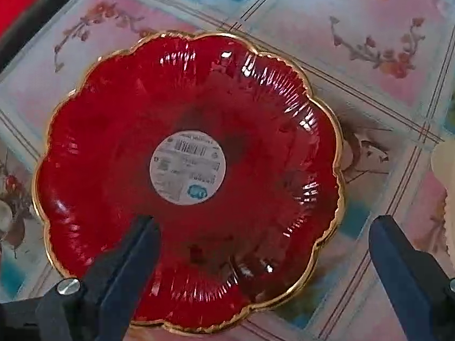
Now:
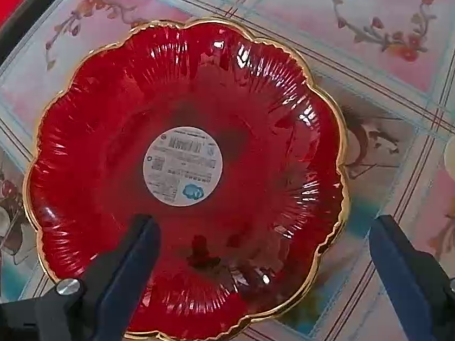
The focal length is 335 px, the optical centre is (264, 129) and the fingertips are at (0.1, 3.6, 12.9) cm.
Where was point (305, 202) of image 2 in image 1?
[304, 203]
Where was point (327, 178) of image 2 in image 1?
[324, 181]
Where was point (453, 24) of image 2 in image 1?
[441, 44]
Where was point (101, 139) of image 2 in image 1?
[110, 138]
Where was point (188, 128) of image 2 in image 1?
[193, 132]
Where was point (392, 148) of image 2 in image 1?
[382, 156]
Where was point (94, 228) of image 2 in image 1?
[101, 223]
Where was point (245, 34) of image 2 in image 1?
[250, 47]
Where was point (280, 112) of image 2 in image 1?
[282, 119]
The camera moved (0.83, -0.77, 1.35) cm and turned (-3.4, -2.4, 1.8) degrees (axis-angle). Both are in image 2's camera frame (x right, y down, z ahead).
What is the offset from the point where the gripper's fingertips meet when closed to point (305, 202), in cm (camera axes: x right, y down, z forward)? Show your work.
Match in image 1: (304, 203)
Lens distortion: small
With the camera's turn undone = (304, 203) rotated by (3.4, 2.4, -1.8) degrees = (320, 181)
Disparity in y = 181 − 202 = -21 px
Pixels from centre = 181 − 129 = 52 px
Depth = (focal length × move down − pixels from centre × move ahead) ÷ disparity = (335 × (-0.77) − 52 × 1.35) ÷ (-21) = (-257.95 − 70.2) ÷ (-21) = -328.15 ÷ (-21) = 15.6 cm
Right of the camera = (x − centre x) × depth ÷ focal length = (305 − 264) × 15.6 ÷ 335 = 1.9 cm
Down from the camera = (y − centre y) × depth ÷ focal length = (202 − 129) × 15.6 ÷ 335 = 3.4 cm
Offset = (right, down, depth) − fingertips = (1.9, 3.4, 15.6) − (0.1, 3.6, 12.9) = (1.8, -0.2, 2.7) cm
Between the fingers? no
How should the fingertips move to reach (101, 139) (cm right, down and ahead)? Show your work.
Match in image 1: (110, 138)
Lens distortion: large, but it mostly cancels out here
With the camera's turn undone = (110, 138) rotated by (3.4, 2.4, -1.8) degrees = (127, 123)
Disparity in x = 127 − 101 = 26 px
Pixels from centre = 127 − 264 = -137 px
Depth = (focal length × move right − pixels from centre × move ahead) ÷ disparity = (335 × 0.83 − (-137) × 1.35) ÷ 26 = (278.05 − (-184.95)) ÷ 26 = 463 ÷ 26 = 17.8 cm
Right of the camera ≈ -9.5 cm
Down from the camera ≈ 0.6 cm
Offset = (right, down, depth) − fingertips = (-9.5, 0.6, 17.8) − (0.1, 3.6, 12.9) = (-9.6, -3.0, 4.9) cm
Between the fingers? no
